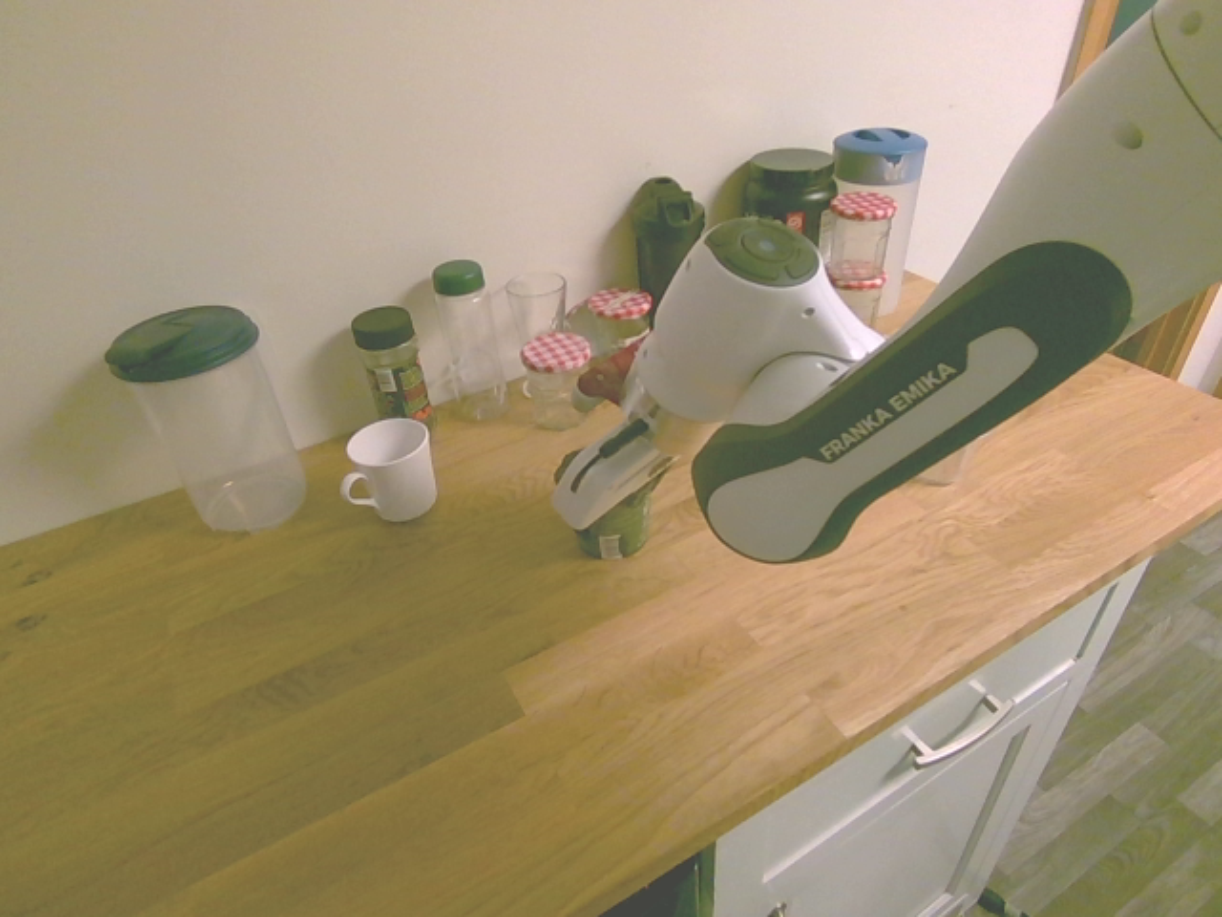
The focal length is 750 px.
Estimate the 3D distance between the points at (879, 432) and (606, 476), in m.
0.229
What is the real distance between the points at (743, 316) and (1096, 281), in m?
0.193
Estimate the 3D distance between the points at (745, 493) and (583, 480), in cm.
15.7
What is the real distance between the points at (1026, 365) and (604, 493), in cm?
30.8
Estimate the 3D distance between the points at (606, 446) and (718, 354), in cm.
11.1
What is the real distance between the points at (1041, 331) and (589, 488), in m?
0.325
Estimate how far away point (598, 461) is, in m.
0.539
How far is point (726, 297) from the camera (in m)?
0.450
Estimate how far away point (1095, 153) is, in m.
0.296
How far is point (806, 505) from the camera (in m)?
0.410
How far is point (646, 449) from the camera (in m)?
0.570
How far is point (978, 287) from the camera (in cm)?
31.6
